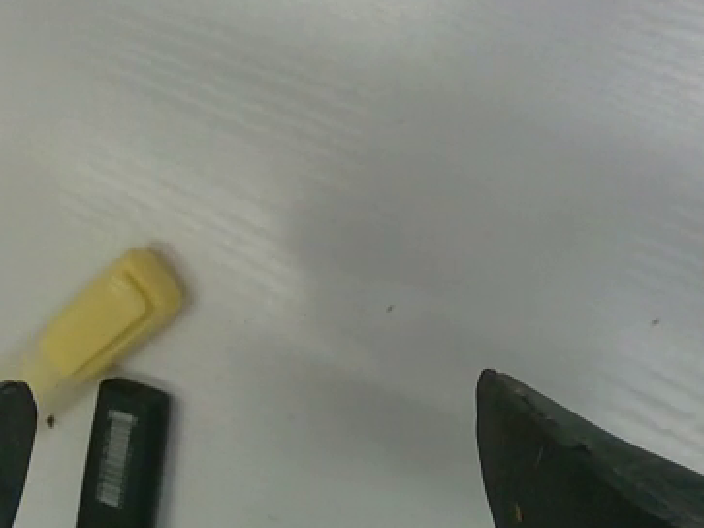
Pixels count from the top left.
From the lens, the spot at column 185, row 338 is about 23.3 cm away.
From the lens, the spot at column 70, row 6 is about 21.7 cm away.
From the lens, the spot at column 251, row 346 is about 22.8 cm away.
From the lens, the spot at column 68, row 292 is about 23.9 cm away.
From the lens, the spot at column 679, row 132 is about 19.0 cm away.
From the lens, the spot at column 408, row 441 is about 22.4 cm away.
